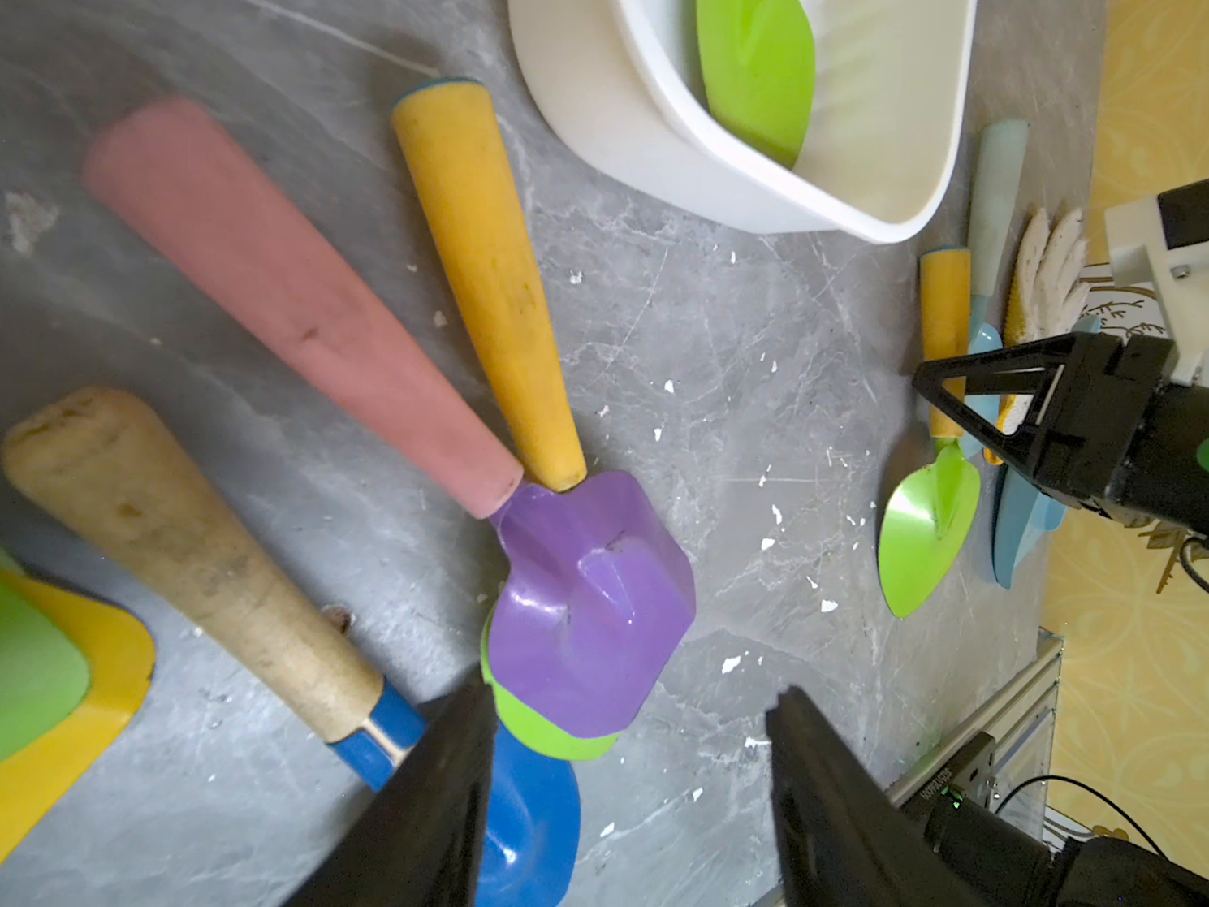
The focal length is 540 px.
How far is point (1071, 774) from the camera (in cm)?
58.9
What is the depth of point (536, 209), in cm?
17.1
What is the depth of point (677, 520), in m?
0.221
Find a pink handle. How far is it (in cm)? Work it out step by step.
Pixel: (165, 170)
Endpoints: (274, 351), (347, 266)
Apparent size = √((347 - 274)² + (351 - 266)²) = 112 px
Physical size ≈ 2.2 cm
Depth = focal length × physical size / apparent size = 540 × 2.2 / 112 = 10.6 cm
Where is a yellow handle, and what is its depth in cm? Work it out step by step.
Pixel: (446, 123)
Endpoints: (456, 301), (539, 272)
Apparent size = √((539 - 456)² + (301 - 272)²) = 88 px
Physical size ≈ 2.2 cm
Depth = focal length × physical size / apparent size = 540 × 2.2 / 88 = 13.5 cm
